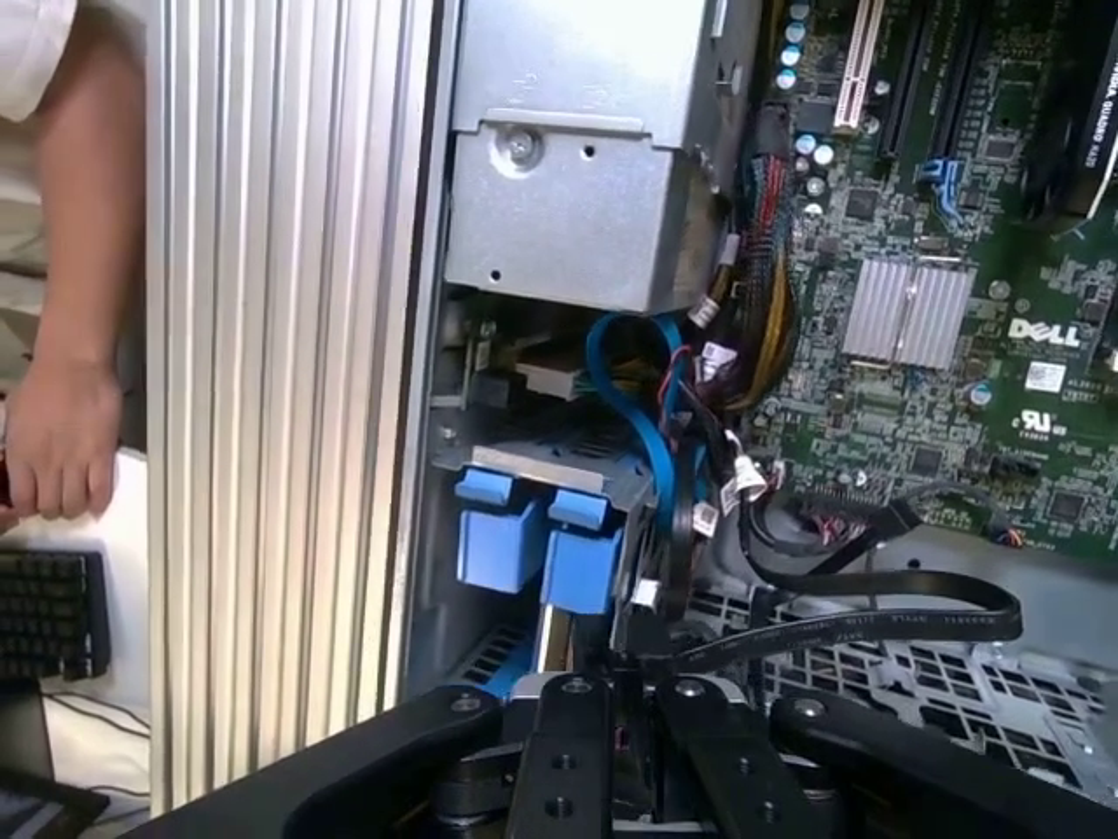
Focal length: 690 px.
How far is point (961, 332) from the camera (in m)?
0.292
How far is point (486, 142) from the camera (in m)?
0.193
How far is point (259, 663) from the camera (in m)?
0.479
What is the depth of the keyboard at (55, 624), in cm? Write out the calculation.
Physical size ≈ 12.4 cm
Edges: (55, 551), (55, 675)
Size in the image = 675 - 551 = 124 px
Depth = focal length · physical size / size in the image = 690 · 12.4 / 124 = 69.0 cm
